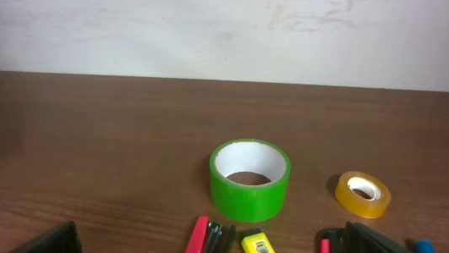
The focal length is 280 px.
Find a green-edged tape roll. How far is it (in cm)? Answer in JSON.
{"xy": [250, 203], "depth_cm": 27.9}
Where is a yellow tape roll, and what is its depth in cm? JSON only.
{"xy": [363, 194], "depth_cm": 32.0}
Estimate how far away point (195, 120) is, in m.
0.480
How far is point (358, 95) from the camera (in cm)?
55.4
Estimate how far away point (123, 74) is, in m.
0.659
